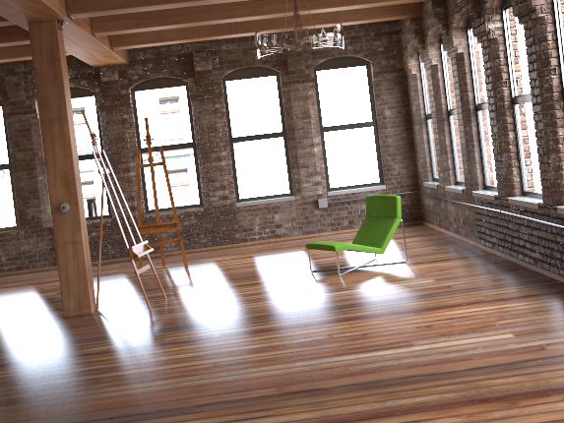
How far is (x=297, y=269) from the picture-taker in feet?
35.1

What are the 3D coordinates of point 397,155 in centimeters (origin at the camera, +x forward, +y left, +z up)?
(1411, -187, 91)

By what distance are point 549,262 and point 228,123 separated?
7087 mm

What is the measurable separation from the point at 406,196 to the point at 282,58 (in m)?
6.50

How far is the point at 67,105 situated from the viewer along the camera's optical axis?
358 inches

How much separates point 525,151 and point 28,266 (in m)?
8.37

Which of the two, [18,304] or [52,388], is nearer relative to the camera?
[52,388]

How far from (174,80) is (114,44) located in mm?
2179

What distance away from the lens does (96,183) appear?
14.1 meters

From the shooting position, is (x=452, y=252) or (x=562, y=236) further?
(x=452, y=252)

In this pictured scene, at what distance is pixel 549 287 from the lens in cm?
764

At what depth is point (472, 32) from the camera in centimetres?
957

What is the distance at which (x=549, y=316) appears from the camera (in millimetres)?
6574

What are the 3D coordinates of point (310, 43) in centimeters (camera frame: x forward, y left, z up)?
(737, -24, 143)

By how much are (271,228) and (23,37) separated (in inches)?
207

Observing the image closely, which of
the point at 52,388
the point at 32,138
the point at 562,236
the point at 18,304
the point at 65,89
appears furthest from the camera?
the point at 32,138

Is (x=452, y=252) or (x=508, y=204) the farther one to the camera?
(x=452, y=252)

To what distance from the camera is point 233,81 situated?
555 inches

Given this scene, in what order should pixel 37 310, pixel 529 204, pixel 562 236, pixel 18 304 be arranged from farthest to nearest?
1. pixel 18 304
2. pixel 37 310
3. pixel 529 204
4. pixel 562 236

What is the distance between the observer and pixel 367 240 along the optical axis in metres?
10.3

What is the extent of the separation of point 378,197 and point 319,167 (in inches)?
151

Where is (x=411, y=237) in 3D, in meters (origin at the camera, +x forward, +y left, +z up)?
(12.43, -1.85, -0.37)

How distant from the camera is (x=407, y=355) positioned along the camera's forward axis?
19.5ft
